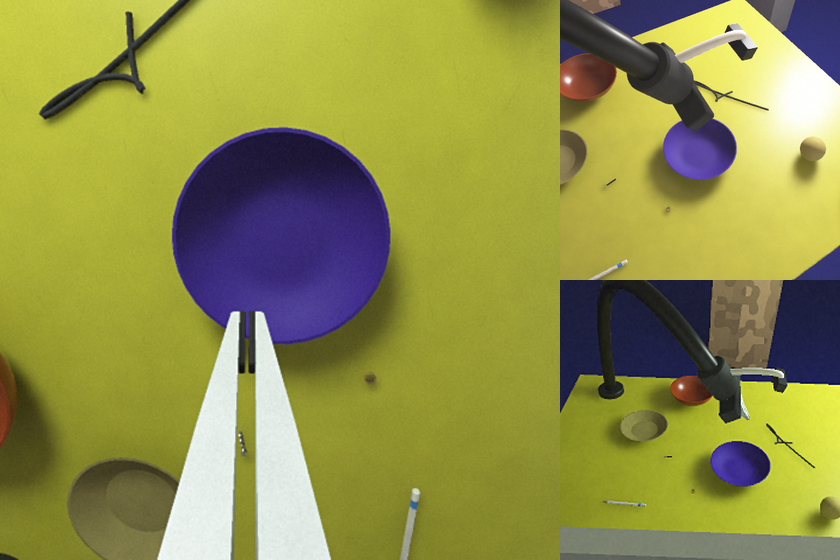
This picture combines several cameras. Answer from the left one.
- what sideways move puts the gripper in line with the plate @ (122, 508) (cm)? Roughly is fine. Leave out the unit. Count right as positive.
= -15
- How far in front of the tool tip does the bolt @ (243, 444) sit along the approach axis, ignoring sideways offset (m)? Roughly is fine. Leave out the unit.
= 0.05
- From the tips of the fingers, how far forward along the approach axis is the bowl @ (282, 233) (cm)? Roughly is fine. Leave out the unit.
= 16
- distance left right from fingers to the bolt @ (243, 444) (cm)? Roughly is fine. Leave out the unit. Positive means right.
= -1
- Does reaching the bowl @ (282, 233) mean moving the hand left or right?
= right
